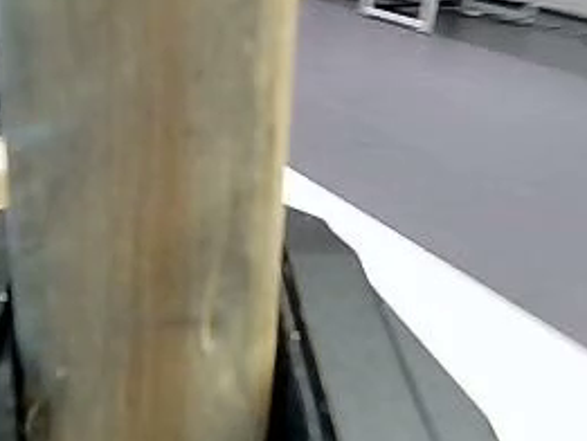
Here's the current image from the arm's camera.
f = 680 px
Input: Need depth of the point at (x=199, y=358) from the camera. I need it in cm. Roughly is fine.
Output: 6 cm.
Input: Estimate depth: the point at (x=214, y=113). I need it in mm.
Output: Close to 57 mm.
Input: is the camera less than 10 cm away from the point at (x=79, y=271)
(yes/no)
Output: Yes.
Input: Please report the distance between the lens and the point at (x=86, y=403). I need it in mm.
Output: Looks like 62 mm.
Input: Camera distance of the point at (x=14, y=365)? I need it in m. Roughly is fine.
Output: 0.06 m from the camera.
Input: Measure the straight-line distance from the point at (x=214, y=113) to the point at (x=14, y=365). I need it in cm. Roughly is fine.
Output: Close to 3 cm.
